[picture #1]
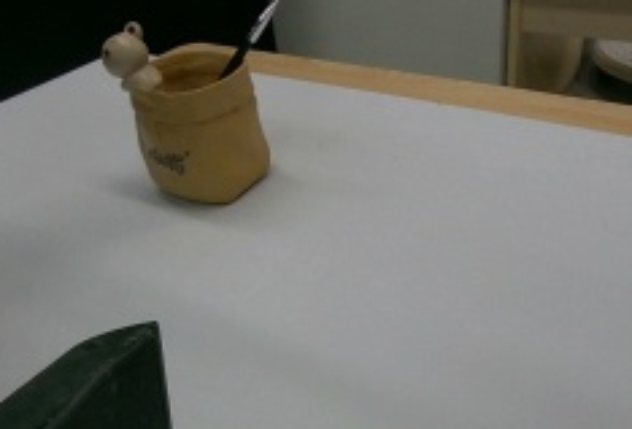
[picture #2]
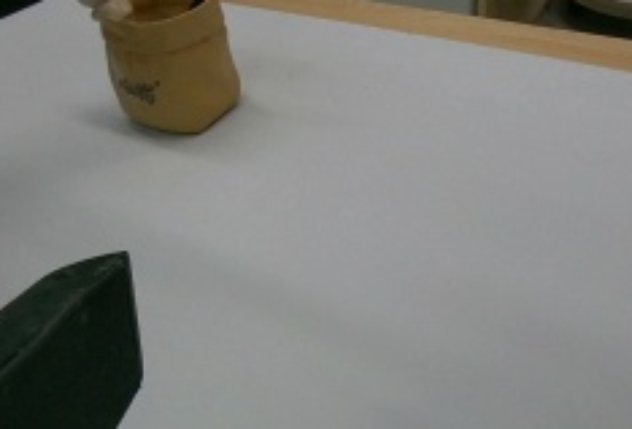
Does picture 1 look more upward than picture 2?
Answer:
yes
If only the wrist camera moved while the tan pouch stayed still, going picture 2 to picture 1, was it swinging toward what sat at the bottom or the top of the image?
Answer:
the top
